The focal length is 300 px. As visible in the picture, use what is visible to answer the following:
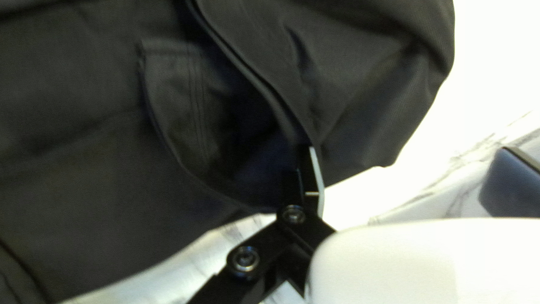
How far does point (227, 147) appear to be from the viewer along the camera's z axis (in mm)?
171

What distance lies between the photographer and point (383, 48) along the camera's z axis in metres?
0.165

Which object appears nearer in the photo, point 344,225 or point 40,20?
point 40,20

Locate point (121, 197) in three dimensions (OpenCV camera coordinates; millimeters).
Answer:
(-86, 22, 174)

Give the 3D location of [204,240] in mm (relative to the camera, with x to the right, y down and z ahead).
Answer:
(-51, 63, 235)

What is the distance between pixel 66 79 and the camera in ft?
0.435

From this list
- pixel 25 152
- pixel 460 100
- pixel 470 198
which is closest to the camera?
pixel 25 152

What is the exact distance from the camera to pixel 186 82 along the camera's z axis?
0.489 ft

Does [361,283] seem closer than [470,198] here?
Yes

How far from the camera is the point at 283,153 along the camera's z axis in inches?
6.51

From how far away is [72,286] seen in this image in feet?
0.640

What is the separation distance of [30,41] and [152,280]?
186mm

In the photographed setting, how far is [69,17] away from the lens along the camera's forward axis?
0.121m

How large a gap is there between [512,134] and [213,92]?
30.4cm

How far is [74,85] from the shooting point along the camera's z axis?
0.135m

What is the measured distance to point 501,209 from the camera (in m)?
0.134

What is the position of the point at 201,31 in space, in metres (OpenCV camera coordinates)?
(-0.033, -0.060, 0.142)

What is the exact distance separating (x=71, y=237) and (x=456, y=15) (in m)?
0.269

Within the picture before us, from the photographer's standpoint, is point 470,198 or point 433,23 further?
point 470,198

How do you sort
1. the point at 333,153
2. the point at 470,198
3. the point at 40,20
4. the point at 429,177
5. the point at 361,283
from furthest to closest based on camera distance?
the point at 470,198
the point at 429,177
the point at 333,153
the point at 40,20
the point at 361,283

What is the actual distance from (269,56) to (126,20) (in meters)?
0.064

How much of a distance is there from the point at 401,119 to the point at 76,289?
231 mm

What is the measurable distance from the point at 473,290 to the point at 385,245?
1.9cm
